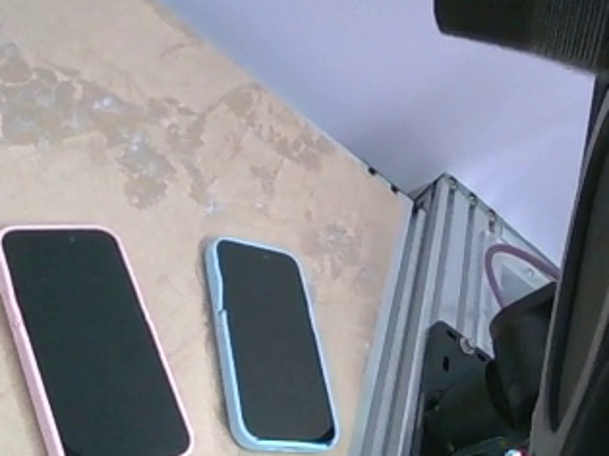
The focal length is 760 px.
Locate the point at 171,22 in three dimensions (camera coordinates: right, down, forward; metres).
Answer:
(-0.113, -0.177, 0.665)

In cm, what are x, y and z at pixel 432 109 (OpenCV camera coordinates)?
(13.0, -12.1, 76.2)

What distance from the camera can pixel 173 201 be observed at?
536 mm

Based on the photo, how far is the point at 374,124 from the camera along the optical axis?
783mm

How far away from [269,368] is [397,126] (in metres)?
0.377

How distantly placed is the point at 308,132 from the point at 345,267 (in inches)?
5.91

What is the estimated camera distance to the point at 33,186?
472 mm

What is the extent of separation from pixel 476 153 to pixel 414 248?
0.151m

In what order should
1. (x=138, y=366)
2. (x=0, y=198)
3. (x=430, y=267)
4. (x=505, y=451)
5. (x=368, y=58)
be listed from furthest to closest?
(x=368, y=58) → (x=430, y=267) → (x=505, y=451) → (x=0, y=198) → (x=138, y=366)

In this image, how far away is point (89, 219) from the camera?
0.483 meters

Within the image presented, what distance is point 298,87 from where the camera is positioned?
0.770 metres

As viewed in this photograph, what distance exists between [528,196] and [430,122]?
0.143 m

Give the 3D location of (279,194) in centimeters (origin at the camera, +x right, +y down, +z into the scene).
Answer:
(-1.9, -2.7, 61.6)

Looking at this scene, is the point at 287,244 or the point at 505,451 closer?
the point at 505,451

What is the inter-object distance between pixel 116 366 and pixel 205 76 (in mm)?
310

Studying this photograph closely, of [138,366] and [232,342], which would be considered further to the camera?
[232,342]

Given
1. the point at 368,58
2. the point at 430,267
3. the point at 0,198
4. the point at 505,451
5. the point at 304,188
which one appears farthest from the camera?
the point at 368,58

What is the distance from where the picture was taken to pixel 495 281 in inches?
29.32

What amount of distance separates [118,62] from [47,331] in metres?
0.257

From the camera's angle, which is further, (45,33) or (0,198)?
(45,33)

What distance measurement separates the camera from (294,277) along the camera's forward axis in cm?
54.8

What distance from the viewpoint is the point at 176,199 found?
0.539 meters

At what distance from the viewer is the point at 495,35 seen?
128mm
